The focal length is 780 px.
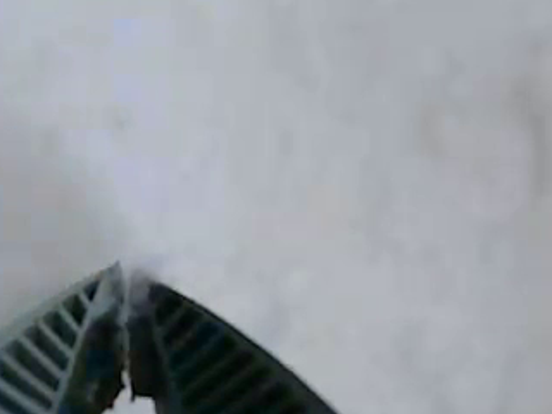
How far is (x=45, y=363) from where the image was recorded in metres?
0.103

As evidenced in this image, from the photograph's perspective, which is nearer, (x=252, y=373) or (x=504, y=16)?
(x=252, y=373)

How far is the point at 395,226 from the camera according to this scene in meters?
0.140

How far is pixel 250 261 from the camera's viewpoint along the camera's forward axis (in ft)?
0.451

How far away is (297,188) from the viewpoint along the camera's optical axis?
13.7 centimetres

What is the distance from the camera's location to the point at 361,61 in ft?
0.441

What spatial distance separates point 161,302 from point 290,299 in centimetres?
2.8

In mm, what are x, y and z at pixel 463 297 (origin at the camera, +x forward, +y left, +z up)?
(143, -32, -16)

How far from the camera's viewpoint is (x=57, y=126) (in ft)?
0.425

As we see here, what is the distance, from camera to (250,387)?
0.103 m

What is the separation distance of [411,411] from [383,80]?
0.059m

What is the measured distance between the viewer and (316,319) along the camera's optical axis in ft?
0.462

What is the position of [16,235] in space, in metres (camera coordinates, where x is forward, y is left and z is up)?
(0.132, 0.045, -0.005)

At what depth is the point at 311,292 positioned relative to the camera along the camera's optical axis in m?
0.140

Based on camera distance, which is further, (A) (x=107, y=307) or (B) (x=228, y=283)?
(B) (x=228, y=283)

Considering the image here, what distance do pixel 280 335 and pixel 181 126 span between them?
4.1 centimetres

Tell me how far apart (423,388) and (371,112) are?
50 mm

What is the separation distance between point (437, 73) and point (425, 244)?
2.9 cm

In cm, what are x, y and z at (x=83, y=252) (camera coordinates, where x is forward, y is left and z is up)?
(13.4, 3.3, -0.8)
